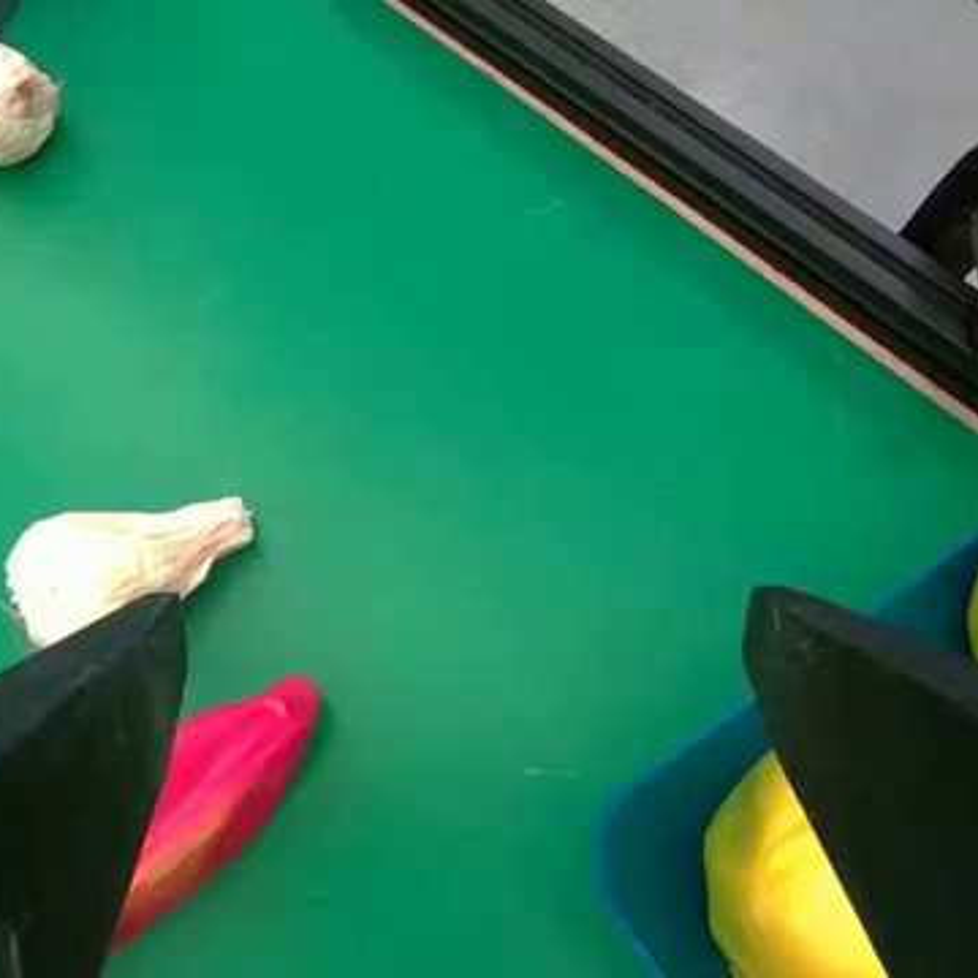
> how far forward must the claw go to be level with the blue tub at x=658, y=832
Options: 8.8 cm | 13.1 cm
8.8 cm
> Give the lateral move that would center the gripper on the blue tub at x=658, y=832.
Options: left 6.5 cm | right 6.5 cm
right 6.5 cm
> How far above or below the gripper's pointing line is the blue tub at x=658, y=832 in the wrist camera image?
Options: up 10.9 cm | down 10.9 cm
down 10.9 cm
